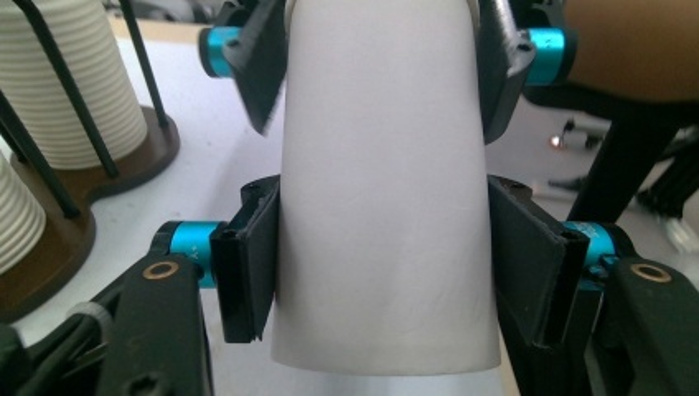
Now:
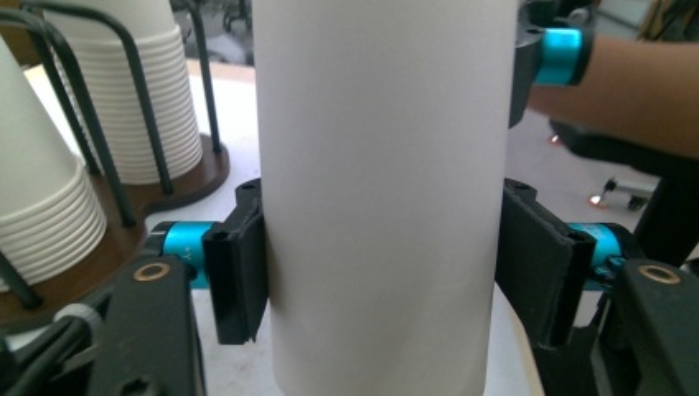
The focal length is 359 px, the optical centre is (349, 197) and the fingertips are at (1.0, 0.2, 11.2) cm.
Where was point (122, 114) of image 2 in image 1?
[40, 94]
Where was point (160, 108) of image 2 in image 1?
[87, 83]
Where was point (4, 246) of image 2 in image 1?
out of view
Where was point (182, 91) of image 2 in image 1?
[111, 61]
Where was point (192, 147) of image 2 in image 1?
[133, 124]
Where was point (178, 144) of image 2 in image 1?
[117, 122]
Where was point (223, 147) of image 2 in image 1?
[169, 119]
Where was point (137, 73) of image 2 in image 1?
[49, 45]
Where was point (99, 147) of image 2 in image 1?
[17, 132]
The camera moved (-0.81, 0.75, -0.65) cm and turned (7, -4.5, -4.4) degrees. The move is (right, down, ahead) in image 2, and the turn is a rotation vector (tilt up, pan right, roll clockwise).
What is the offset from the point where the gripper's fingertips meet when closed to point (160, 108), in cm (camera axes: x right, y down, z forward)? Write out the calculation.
In image 1: (87, 83)
Lens distortion: small
With the camera's turn undone = (87, 83) rotated by (-7, 4.5, 4.4) degrees = (142, 117)
Disparity in x = 142 − 160 = -18 px
Pixels from centre = 142 − 349 = -207 px
Depth = (focal length × move right − pixels from centre × move ahead) / disparity = (359 × (-0.81) − (-207) × (-0.65)) / (-18) = (-290.79 − 134.55) / (-18) = -425.34 / (-18) = 23.6 cm
Right of the camera ≈ -12.5 cm
Down from the camera ≈ -6.0 cm
Offset = (right, down, depth) − fingertips = (-12.5, -6.0, 23.6) − (1.0, 0.2, 11.2) = (-13.5, -6.2, 12.4) cm
Would the fingertips close on that exact spot? no
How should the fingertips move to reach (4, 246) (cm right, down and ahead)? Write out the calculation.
In image 1: out of view, so can't triangulate
Depth by eye ≈ 17.0 cm
Right of the camera ≈ -16.5 cm
Down from the camera ≈ 2.3 cm
Offset = (right, down, depth) − fingertips = (-16.5, 2.3, 17.0) − (1.0, 0.2, 11.2) = (-17.5, 2.1, 5.8) cm
Would the fingertips close on that exact spot? no
